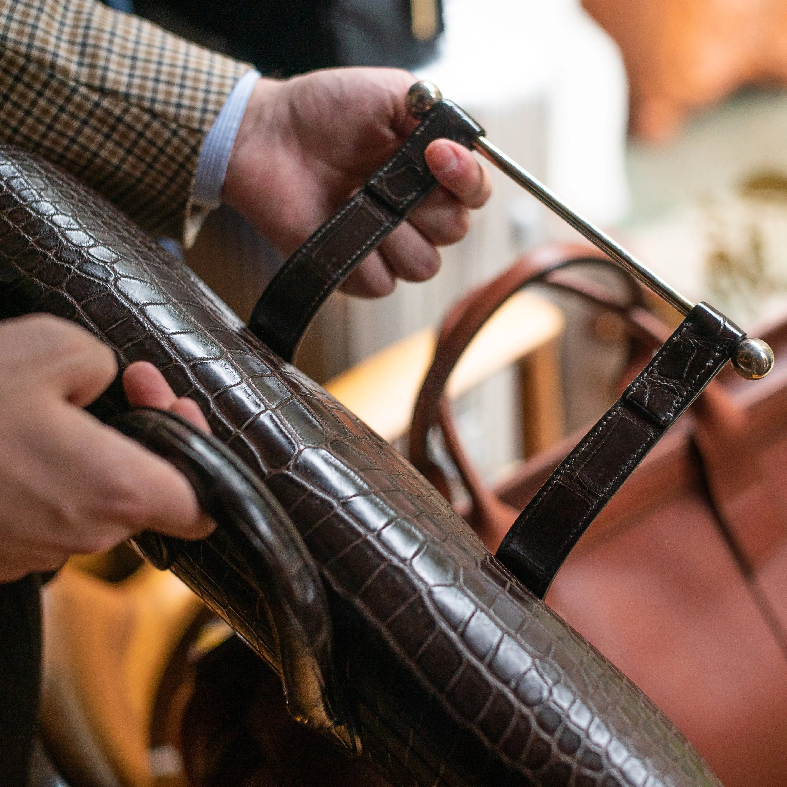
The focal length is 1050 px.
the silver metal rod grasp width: 0.5 cm
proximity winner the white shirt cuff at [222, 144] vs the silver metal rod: The silver metal rod
